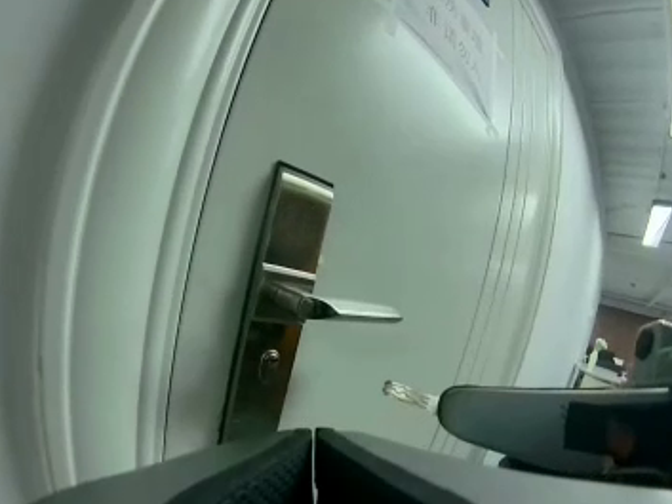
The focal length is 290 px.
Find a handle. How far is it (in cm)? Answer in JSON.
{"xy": [307, 307], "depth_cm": 24.5}
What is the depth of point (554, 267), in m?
0.82
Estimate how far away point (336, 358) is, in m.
0.36
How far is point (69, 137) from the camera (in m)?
0.15
